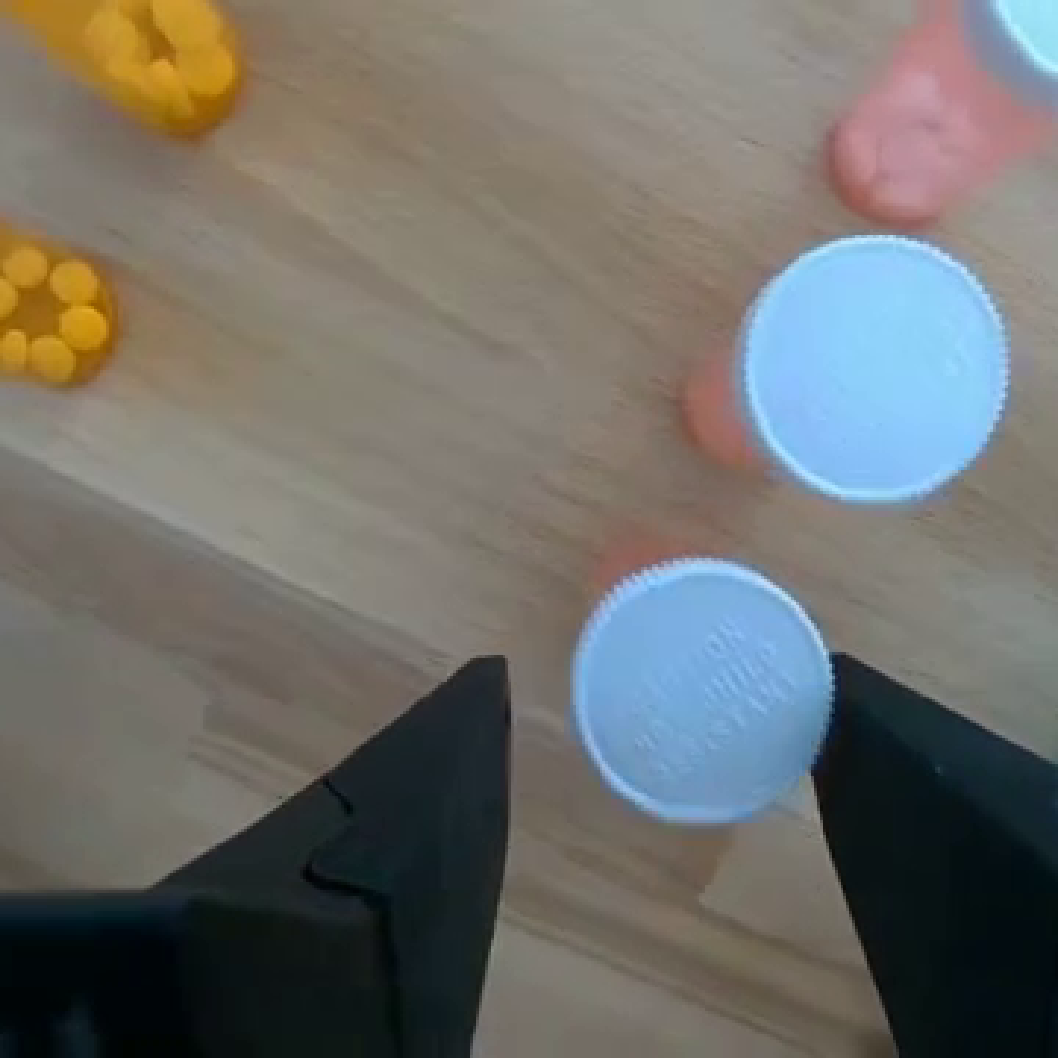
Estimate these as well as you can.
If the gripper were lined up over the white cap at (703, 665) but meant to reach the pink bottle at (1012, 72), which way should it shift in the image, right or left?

right

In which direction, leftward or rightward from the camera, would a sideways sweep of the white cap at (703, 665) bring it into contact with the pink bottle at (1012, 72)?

rightward

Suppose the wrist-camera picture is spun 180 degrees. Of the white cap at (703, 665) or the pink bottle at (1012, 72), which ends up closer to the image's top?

the white cap

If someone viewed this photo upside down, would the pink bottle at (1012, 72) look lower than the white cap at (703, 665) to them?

yes

